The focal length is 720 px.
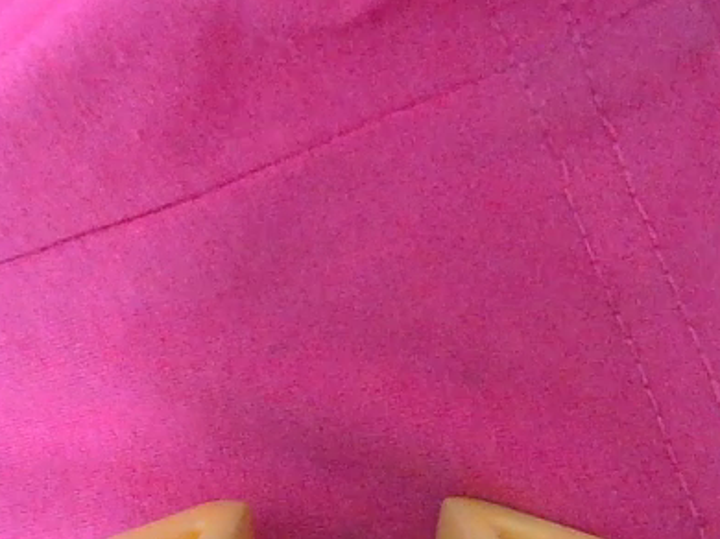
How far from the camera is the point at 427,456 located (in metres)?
0.098

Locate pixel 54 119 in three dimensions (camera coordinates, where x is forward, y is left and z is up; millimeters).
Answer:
(106, 45, 22)

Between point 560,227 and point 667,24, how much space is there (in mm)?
29

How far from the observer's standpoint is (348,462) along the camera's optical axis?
100 mm

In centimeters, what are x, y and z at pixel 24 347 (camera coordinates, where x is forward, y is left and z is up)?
(11.1, 5.2, -1.2)

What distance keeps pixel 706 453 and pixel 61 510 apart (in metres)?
0.093

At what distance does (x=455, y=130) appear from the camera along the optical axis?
0.316ft

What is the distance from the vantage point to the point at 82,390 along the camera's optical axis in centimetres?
10.9

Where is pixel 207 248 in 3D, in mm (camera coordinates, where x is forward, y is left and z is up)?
(103, 22, 3)

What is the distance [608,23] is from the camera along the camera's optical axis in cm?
9.2

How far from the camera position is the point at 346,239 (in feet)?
0.326

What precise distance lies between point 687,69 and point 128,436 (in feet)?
0.302

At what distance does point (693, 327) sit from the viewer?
9.2cm

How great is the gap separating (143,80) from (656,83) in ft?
0.228

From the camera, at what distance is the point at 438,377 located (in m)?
0.098

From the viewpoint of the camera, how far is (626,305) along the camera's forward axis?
9.4 cm

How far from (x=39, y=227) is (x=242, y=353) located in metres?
0.038

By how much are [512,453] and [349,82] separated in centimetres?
5.4
